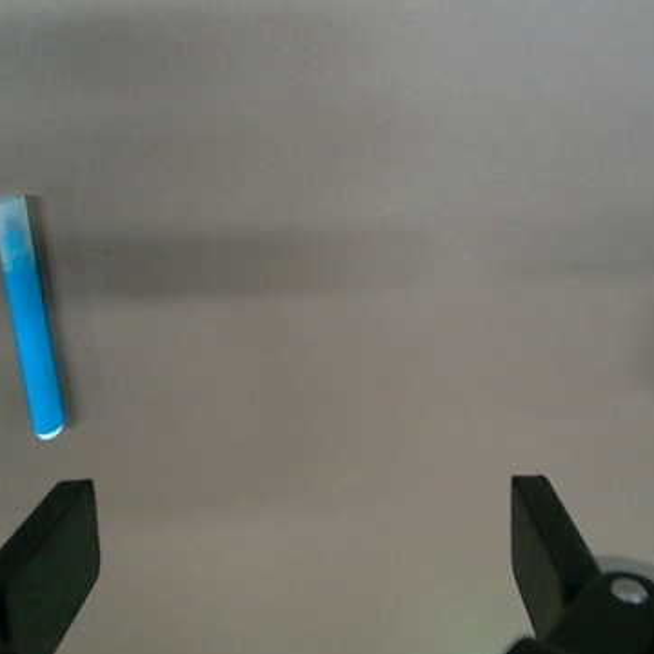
### Report the depth value at the blue marker. Measure in centimetres.
33.9

### tape visible? Yes or no?
no

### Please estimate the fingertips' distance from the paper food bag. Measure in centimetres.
not in the image

